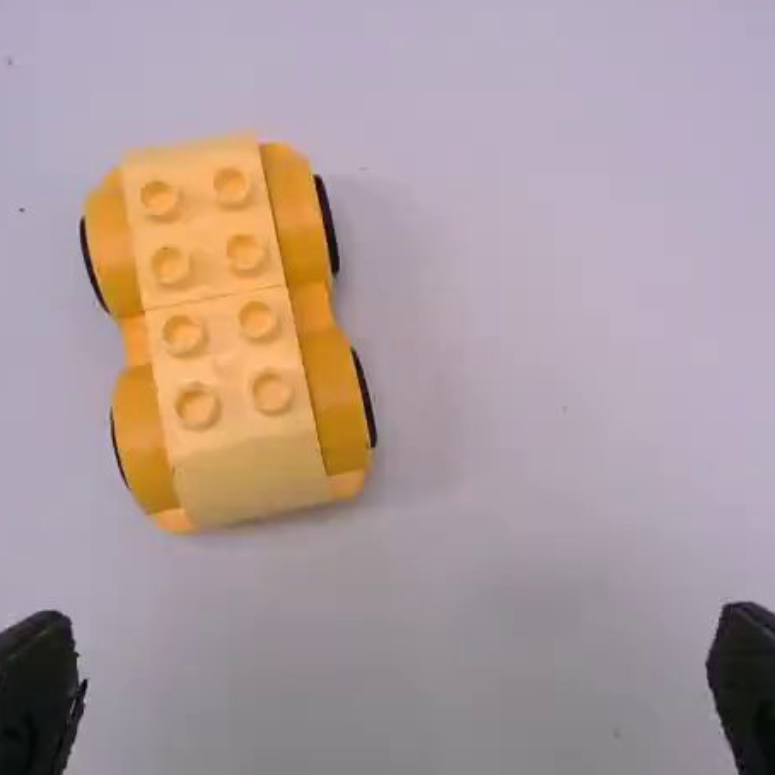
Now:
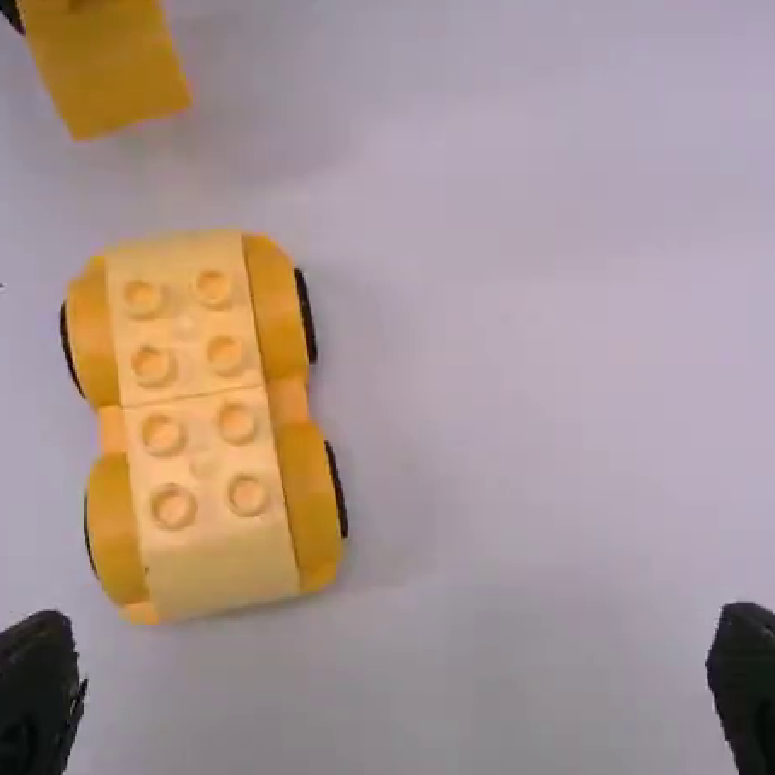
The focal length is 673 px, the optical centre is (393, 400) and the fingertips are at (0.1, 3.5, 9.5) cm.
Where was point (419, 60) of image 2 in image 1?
out of view
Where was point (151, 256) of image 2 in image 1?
[167, 157]
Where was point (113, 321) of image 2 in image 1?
[131, 223]
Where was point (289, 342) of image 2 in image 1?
[310, 246]
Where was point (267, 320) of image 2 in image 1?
[287, 222]
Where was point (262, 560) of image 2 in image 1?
[288, 463]
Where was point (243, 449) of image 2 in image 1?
[266, 347]
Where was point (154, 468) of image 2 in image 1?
[177, 368]
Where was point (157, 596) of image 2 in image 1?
[185, 500]
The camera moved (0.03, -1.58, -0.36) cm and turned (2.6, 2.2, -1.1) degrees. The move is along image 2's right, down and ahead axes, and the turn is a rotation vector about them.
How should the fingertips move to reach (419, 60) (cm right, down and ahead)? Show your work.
Same point in image 1: out of view, so can't triangulate
Depth ≈ 22.4 cm
Right of the camera = (x - centre x) · depth / focal length = (419 - 393) · 22.4 / 673 = 0.9 cm
Down from the camera = (y - centre y) · depth / focal length = (60 - 400) · 22.4 / 673 = -11.3 cm
Offset = (right, down, depth) - fingertips = (0.9, -11.3, 22.4) - (0.1, 3.5, 9.5) = (0.8, -14.8, 12.9) cm
Is that point where the fingertips would close? no
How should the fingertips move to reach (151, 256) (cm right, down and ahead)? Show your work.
Same point in image 1: (167, 157)
Lens distortion: small
Without the rotation = (167, 157) rotated by (-2.6, -2.2, 1.1) degrees = (146, 183)
Shift in y = 183 - 256 = -73 px
Pixels from centre = 183 - 400 = -217 px
Depth = (focal length · move down - pixels from centre · move ahead) / shift = (673 · (-1.58) - (-217) · (-0.36)) / (-73) = (-1063.34 - 78.12) / (-73) = -1141.46 / (-73) = 15.6 cm
Right of the camera = (x - centre x) · depth / focal length = (151 - 393) · 15.6 / 673 = -5.6 cm
Down from the camera = (y - centre y) · depth / focal length = (256 - 400) · 15.6 / 673 = -3.3 cm
Offset = (right, down, depth) - fingertips = (-5.6, -3.3, 15.6) - (0.1, 3.5, 9.5) = (-5.7, -6.8, 6.1) cm
Is that point where the fingertips would close? no
